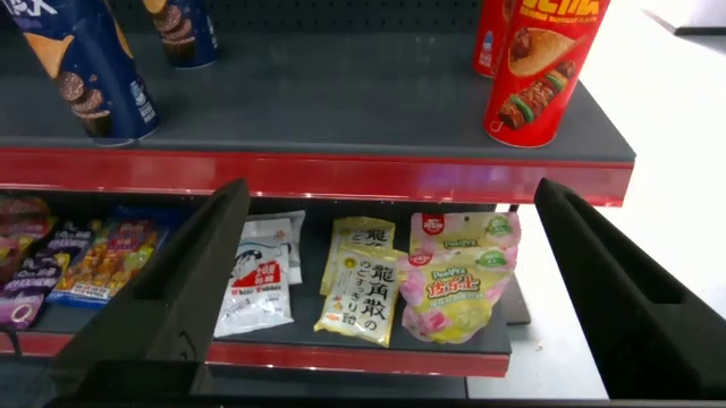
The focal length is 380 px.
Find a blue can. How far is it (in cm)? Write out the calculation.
Location: (72, 32)
Endpoints: (54, 80), (122, 35)
Apparent size = √((122 - 54)² + (80 - 35)²) = 82 px
True size ≈ 6.3 cm
Distance = focal length × true size / apparent size = 380 × 6.3 / 82 = 29.2 cm
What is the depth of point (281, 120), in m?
0.369
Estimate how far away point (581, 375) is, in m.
1.103
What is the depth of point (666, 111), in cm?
199.4
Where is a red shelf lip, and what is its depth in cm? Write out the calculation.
Location: (172, 171)
Endpoints: (315, 196), (317, 154)
Apparent size = √((317 - 315)² + (196 - 154)²) = 42 px
True size ≈ 3.9 cm
Distance = focal length × true size / apparent size = 380 × 3.9 / 42 = 35.3 cm
